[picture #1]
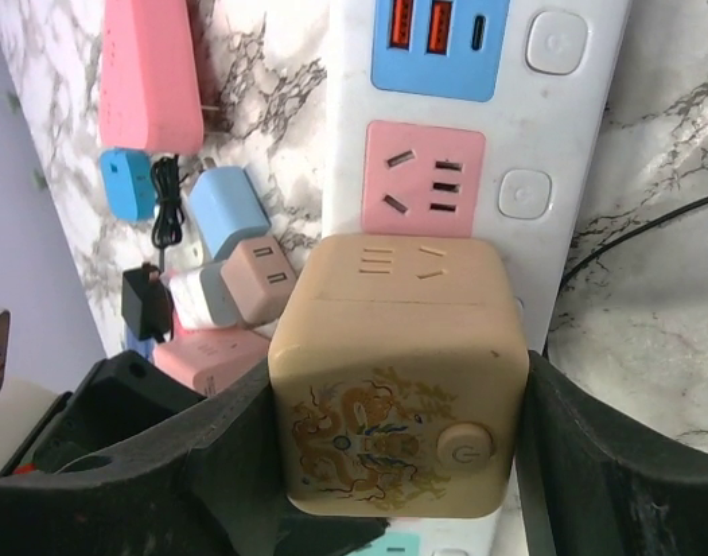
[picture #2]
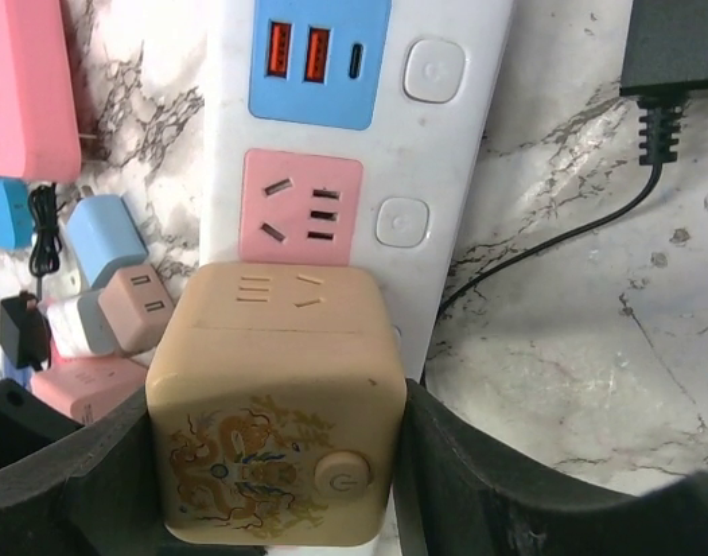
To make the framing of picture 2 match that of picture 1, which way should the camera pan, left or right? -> Left
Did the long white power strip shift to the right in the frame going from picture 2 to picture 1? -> Yes
